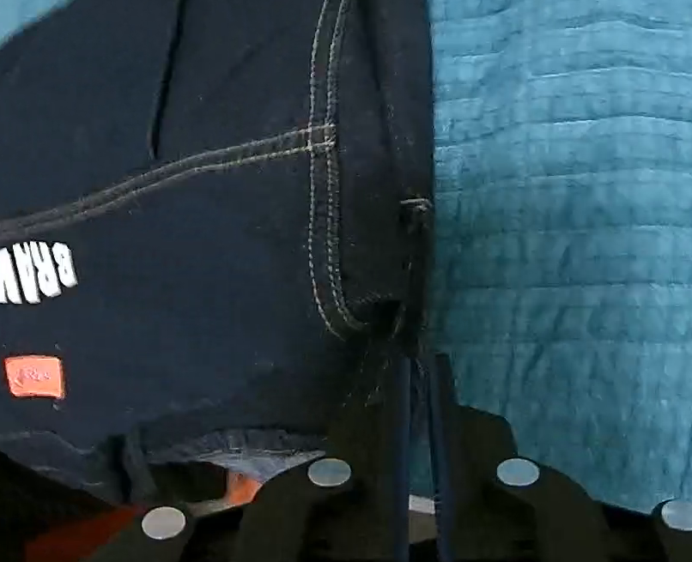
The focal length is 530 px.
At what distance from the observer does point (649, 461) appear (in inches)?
5.18

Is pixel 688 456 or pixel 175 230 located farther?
pixel 175 230

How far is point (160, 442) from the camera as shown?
227 millimetres

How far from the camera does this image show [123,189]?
21.5 centimetres

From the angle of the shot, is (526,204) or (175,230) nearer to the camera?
(526,204)

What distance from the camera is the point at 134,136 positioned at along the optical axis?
0.214 m

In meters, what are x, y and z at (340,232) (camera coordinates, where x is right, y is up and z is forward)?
(-0.002, 0.016, 0.171)

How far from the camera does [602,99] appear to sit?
14.4cm

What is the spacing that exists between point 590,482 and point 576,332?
47 mm

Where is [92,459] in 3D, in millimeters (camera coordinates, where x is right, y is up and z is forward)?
(-137, -96, 251)

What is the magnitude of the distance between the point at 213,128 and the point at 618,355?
16.3cm

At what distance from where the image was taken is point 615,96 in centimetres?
14.2

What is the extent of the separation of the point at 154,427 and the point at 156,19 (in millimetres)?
189

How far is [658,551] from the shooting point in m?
0.061

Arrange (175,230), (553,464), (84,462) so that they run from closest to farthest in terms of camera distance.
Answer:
1. (553,464)
2. (175,230)
3. (84,462)

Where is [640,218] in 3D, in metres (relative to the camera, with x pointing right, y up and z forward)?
(0.085, 0.017, 0.137)

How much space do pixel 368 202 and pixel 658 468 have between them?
12.4cm

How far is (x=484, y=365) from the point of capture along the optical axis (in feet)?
0.523

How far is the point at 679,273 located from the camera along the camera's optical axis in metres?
0.130

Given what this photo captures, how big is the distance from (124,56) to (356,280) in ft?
0.534

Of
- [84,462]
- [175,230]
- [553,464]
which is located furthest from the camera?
[84,462]

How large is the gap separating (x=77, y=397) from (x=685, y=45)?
12.10 inches

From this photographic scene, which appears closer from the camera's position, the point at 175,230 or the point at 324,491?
the point at 324,491
